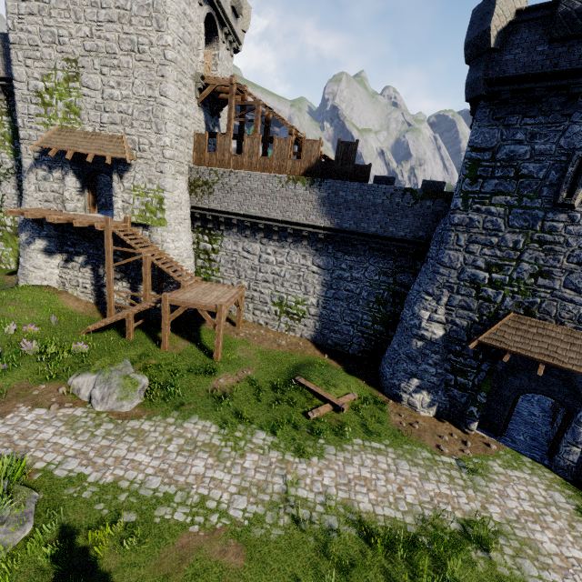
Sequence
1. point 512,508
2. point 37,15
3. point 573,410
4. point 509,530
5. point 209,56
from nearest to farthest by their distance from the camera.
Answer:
point 509,530 < point 512,508 < point 573,410 < point 37,15 < point 209,56

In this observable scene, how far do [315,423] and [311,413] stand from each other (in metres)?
0.43

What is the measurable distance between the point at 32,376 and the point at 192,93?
17.9 metres

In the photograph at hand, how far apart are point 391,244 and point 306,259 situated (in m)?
5.09

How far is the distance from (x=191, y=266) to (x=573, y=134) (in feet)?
64.3

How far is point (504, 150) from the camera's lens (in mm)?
11422

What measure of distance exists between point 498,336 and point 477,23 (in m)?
12.1

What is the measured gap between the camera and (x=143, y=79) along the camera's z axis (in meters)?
16.2

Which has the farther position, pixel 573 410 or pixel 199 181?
pixel 199 181

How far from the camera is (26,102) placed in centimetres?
1727

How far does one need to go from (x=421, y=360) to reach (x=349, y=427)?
4.88 metres

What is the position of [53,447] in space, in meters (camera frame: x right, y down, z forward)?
(-7.94, 5.24, 9.72)

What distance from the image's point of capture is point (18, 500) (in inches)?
281

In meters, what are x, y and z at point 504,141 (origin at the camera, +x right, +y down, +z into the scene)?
(8.34, -5.85, 11.38)

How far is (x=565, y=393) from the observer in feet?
38.0

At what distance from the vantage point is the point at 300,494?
933 cm

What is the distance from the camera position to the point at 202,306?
588 inches

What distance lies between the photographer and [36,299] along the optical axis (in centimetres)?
1802

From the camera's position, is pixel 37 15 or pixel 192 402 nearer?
pixel 192 402

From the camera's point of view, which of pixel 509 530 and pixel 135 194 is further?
pixel 135 194

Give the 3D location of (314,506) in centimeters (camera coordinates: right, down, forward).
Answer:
(72, 666, 902)

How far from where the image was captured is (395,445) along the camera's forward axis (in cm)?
1195

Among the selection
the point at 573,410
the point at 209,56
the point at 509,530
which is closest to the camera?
the point at 509,530
